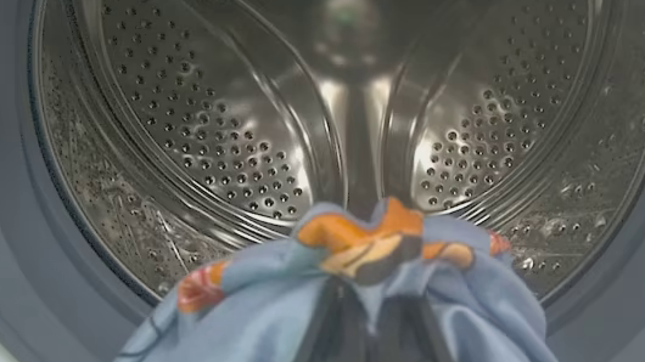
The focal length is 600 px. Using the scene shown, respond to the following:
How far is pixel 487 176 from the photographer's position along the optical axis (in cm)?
56.4

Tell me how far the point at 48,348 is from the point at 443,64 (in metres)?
0.379

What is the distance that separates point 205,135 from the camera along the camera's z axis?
1.765 ft

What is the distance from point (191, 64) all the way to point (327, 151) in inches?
5.42

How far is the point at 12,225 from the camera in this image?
9.30 inches

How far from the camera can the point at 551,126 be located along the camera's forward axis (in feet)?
1.751

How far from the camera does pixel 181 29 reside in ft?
1.629

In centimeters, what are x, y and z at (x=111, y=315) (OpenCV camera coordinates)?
(-9.7, 6.3, 29.1)

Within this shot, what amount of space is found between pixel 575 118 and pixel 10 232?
436 millimetres

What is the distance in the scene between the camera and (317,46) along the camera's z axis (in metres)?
0.504

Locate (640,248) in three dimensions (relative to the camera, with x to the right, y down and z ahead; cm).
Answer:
(14.8, 3.2, 26.7)

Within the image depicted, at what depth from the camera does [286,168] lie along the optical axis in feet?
1.812

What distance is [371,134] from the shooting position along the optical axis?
541 mm

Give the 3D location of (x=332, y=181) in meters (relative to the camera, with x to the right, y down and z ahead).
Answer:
(0.011, 0.001, 0.558)

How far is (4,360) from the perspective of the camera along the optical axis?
0.832 feet
